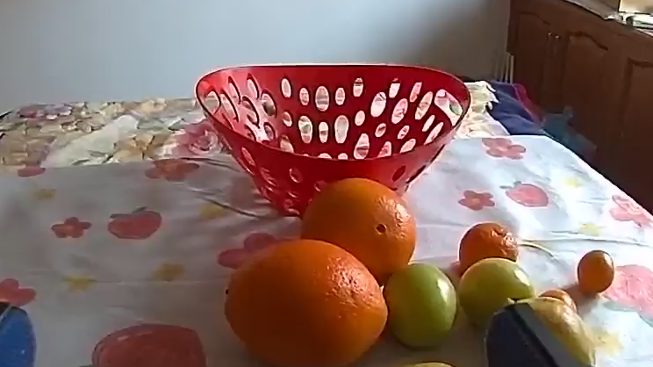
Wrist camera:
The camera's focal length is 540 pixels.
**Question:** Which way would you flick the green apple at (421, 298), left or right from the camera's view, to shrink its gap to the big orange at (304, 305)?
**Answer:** left

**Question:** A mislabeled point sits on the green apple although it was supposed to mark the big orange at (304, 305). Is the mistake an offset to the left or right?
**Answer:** right

